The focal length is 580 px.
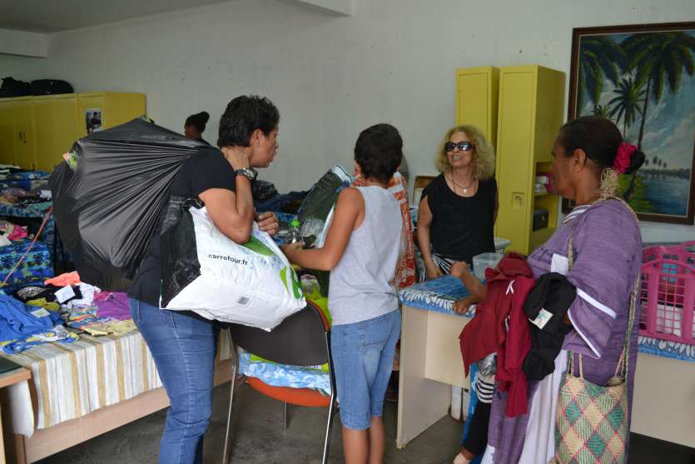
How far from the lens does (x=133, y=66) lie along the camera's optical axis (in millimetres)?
7215

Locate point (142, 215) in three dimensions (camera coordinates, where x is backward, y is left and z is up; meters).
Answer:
(-1.78, 0.62, 0.05)

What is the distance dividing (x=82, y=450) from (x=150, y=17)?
5.71m

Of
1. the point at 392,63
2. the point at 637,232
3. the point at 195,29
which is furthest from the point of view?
the point at 195,29

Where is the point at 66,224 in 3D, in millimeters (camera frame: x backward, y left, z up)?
(-1869, 899, 24)

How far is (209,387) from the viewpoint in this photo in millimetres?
1857

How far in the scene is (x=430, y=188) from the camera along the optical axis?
310cm

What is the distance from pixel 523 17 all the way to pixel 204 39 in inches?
139

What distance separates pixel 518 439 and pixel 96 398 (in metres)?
1.49

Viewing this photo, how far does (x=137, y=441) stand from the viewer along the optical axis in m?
2.60

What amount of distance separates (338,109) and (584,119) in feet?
12.9

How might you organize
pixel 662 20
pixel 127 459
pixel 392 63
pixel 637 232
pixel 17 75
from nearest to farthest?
pixel 637 232, pixel 127 459, pixel 662 20, pixel 392 63, pixel 17 75

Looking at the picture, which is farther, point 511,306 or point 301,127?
point 301,127

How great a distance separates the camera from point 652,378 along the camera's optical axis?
202 centimetres

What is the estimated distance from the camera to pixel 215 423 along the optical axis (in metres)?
2.77

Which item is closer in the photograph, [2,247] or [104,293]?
[104,293]

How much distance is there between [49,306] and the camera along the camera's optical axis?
2426mm

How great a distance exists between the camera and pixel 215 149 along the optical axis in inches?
67.1

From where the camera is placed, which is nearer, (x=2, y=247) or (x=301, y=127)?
(x=2, y=247)

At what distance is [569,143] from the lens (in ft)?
5.23

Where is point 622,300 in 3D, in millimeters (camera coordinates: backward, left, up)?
(-1474, -692, -172)

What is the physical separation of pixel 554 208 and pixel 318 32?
2.69 m

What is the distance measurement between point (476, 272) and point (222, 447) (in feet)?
4.38
